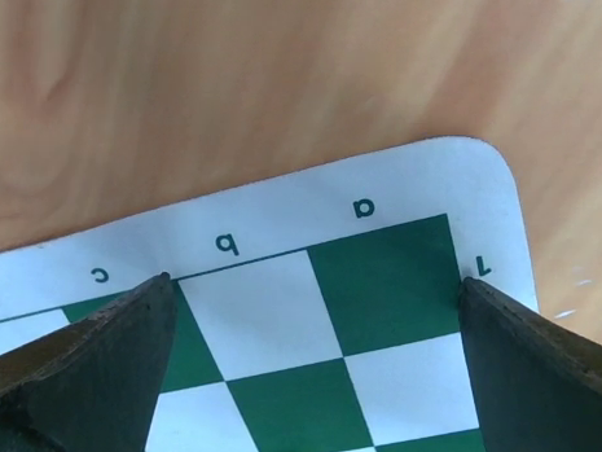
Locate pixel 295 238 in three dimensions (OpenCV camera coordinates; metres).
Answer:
(-0.001, 0.003, 0.145)

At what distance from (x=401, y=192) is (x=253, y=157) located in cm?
3.7

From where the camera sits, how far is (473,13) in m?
0.117

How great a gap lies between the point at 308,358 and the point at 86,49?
9.9 centimetres

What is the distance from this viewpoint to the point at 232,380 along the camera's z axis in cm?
16.8

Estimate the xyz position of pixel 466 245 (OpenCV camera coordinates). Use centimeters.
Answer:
(4.2, 0.5, 14.1)

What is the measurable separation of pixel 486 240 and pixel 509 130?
0.095 feet

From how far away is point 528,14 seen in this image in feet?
0.380

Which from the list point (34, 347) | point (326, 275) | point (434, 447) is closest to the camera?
point (34, 347)

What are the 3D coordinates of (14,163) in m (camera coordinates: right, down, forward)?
(-0.072, -0.016, 0.144)

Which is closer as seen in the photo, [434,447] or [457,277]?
[457,277]

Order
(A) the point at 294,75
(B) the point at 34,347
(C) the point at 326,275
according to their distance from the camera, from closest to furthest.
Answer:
(B) the point at 34,347, (A) the point at 294,75, (C) the point at 326,275

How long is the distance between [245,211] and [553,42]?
8.1 cm

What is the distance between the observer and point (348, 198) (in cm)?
13.9

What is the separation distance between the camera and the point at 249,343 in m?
0.161

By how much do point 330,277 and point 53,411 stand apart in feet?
0.267

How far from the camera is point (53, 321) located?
165 millimetres

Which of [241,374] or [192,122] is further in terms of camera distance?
[241,374]

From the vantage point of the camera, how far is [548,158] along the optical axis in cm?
12.9

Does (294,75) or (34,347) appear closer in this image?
(34,347)

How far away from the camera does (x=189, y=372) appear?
0.552ft

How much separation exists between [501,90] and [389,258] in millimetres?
50

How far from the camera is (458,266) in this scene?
144mm
